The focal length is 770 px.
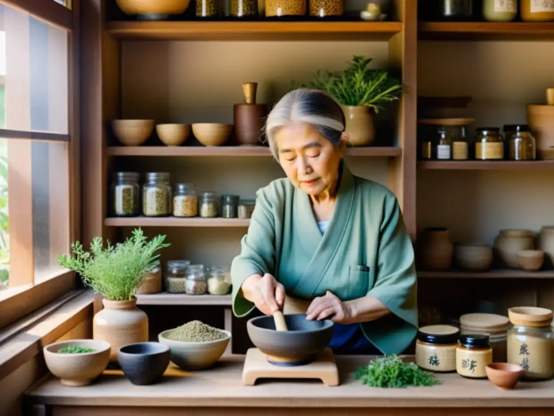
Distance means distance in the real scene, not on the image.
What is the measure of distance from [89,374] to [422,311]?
6.30ft

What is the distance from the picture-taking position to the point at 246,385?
6.81 feet

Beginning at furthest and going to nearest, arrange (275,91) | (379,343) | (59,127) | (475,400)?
(275,91) → (59,127) → (379,343) → (475,400)

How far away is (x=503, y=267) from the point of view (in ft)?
11.7

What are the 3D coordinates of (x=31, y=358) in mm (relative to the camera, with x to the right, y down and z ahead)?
(-685, 420, 2141)

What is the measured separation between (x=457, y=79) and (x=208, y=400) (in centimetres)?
226

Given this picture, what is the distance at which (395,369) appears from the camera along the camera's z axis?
6.83ft

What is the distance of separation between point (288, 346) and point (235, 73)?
190 cm

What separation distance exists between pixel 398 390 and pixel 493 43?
2.18 m

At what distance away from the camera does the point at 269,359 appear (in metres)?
2.14

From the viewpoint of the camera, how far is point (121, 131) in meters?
3.33

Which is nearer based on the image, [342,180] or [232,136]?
[342,180]

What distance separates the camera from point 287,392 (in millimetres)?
2020

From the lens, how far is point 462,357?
214 cm

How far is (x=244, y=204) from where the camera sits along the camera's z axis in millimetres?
3416

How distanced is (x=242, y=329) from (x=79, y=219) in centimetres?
90

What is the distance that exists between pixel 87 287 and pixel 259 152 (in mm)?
918

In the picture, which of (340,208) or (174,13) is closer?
(340,208)

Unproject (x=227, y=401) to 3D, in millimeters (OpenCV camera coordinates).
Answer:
(-129, 502, 1996)

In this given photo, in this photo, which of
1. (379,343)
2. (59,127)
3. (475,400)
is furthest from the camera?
(59,127)

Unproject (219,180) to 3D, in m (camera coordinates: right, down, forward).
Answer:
(-0.28, -0.13, 3.69)

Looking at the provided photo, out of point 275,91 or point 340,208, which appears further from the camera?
point 275,91

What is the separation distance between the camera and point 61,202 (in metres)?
3.12
